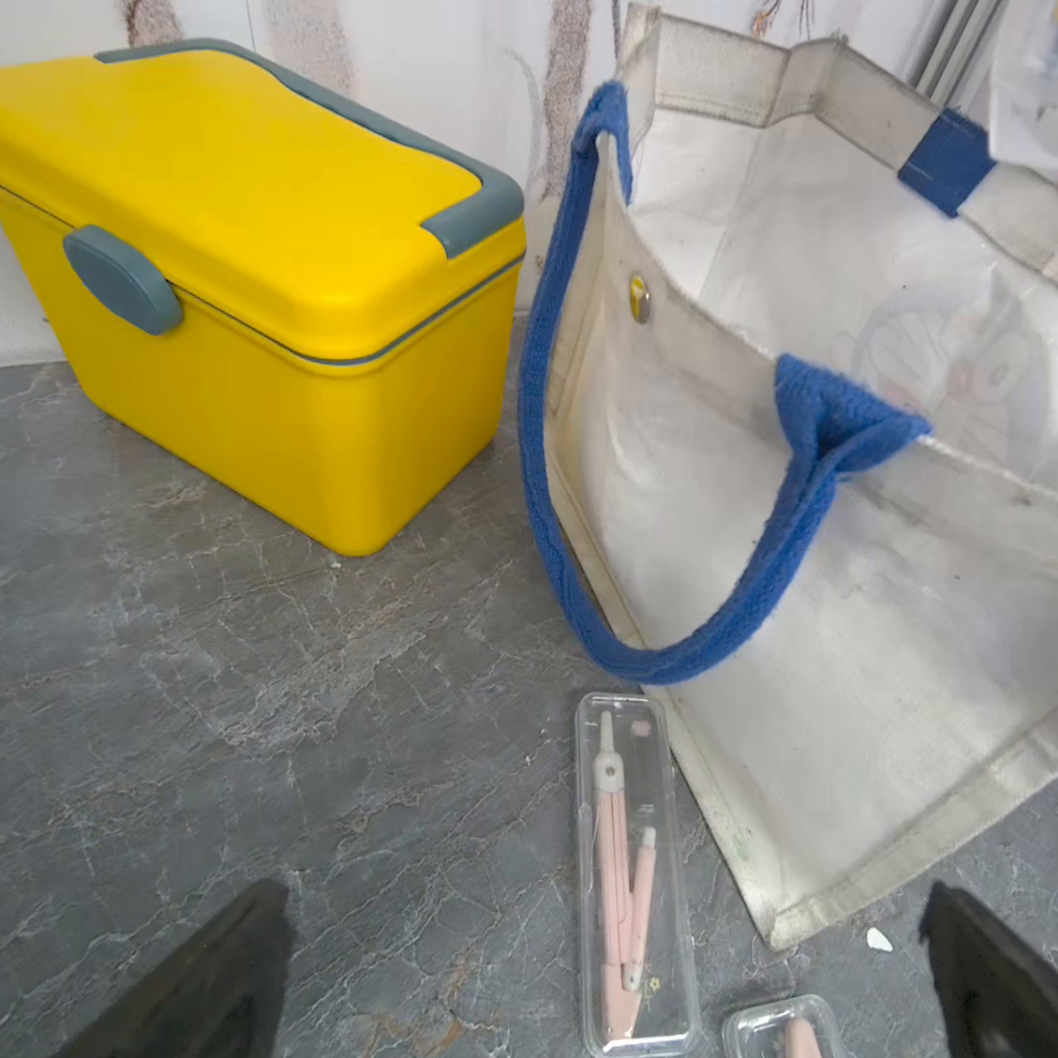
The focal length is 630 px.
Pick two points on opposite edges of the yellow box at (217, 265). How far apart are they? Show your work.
True span ~ 19.5 cm
Opposite edges: (123, 421), (325, 89)
Apparent span = sqrt((325 - 123)**2 + (421 - 89)**2) = 389 px
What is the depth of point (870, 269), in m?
0.311
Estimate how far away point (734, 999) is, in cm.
26.1
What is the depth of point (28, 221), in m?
0.273
